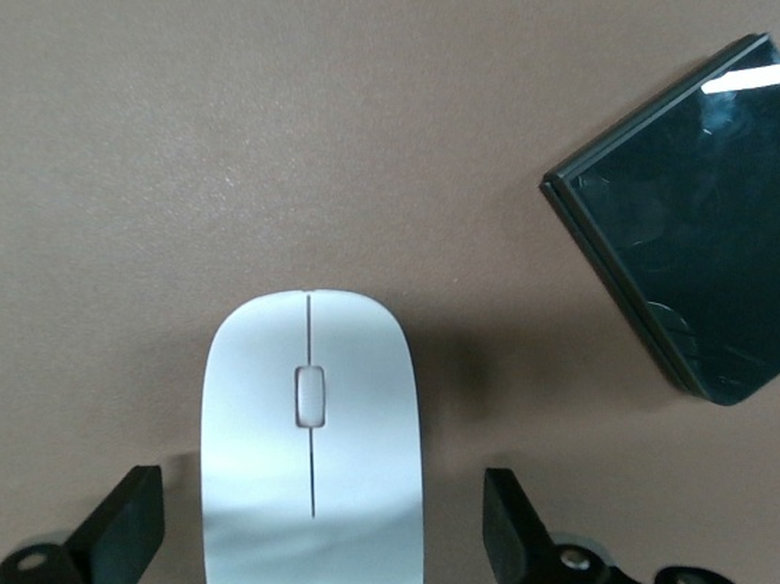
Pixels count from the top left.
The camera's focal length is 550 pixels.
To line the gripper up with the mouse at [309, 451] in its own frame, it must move 1.7 cm up.
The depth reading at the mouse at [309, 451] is 14.6 cm.
